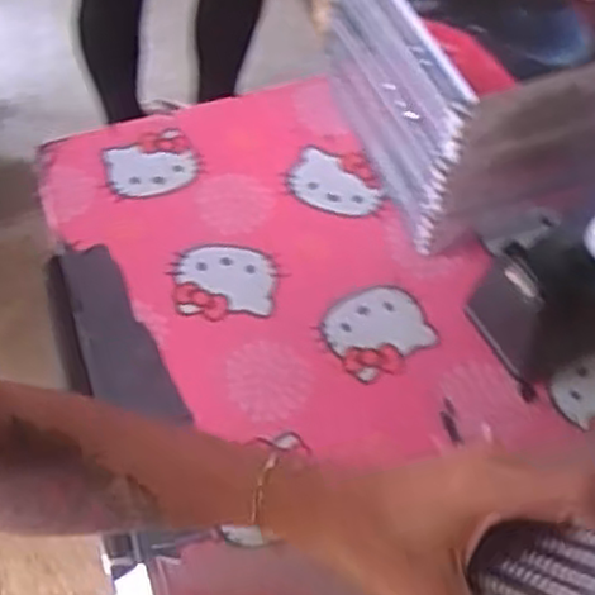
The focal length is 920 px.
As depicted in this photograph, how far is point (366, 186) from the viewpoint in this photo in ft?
2.625

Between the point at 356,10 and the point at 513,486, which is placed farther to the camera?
the point at 356,10

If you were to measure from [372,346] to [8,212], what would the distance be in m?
1.431

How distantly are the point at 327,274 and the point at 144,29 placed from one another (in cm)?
166.1

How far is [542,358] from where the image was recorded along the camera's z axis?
682 mm

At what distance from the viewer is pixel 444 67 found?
0.633 m

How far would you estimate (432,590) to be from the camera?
16.38 inches

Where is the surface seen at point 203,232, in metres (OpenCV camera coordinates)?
(-0.079, -0.055, 0.763)

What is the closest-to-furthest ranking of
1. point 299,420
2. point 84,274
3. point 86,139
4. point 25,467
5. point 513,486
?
1. point 513,486
2. point 25,467
3. point 299,420
4. point 84,274
5. point 86,139

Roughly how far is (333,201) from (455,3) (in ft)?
0.657

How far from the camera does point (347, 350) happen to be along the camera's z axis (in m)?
0.704

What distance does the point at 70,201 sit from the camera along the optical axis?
78.9 cm

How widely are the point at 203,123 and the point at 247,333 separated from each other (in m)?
0.227

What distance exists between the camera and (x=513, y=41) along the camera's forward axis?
2.135 feet

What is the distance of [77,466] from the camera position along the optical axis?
0.458 m

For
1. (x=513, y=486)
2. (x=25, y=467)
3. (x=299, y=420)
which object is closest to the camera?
(x=513, y=486)

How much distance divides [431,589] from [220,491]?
0.110 meters

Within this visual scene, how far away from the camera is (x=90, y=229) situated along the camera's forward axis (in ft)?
2.516

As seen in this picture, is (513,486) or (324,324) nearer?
(513,486)

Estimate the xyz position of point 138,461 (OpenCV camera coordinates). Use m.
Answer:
(-0.080, 0.083, 0.460)

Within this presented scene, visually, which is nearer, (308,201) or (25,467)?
(25,467)

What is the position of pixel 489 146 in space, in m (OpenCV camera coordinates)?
(0.139, -0.110, 0.673)

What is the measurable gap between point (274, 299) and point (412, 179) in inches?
5.68
